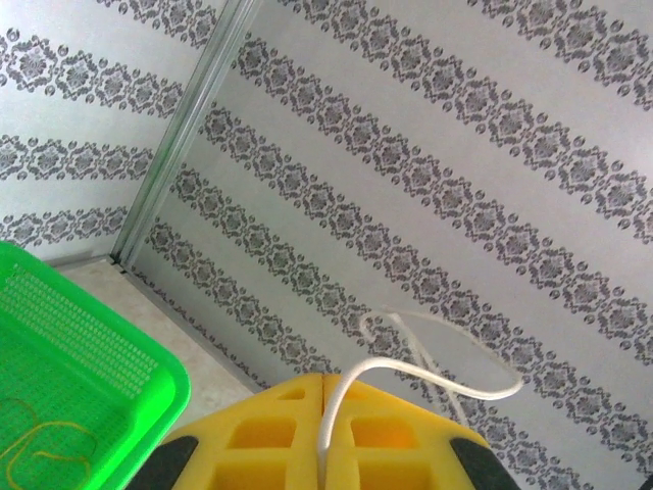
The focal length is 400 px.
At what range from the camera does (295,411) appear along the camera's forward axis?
0.240 ft

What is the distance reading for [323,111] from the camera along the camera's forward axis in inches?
26.53

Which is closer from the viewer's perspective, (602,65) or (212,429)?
(212,429)

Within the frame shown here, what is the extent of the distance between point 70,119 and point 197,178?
24.5 centimetres

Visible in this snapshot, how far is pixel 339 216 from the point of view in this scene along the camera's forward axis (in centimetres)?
69.8

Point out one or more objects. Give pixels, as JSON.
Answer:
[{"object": "whitish cable", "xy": [327, 429]}]

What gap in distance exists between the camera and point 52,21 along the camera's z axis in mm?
474

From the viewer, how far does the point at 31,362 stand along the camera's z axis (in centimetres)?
53.4

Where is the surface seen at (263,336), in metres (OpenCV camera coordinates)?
(-0.111, 0.174, 0.794)

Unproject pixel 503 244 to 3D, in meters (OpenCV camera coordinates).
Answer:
(0.283, -0.006, 0.615)

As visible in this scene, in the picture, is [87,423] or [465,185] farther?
[465,185]

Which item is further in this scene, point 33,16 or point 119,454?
point 119,454

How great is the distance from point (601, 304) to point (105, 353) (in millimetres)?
719

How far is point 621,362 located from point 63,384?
2.611ft

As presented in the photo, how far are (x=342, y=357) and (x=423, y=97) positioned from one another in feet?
1.536

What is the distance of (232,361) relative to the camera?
2.704 feet

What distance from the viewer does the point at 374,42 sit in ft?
2.050

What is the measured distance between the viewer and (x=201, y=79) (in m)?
0.714
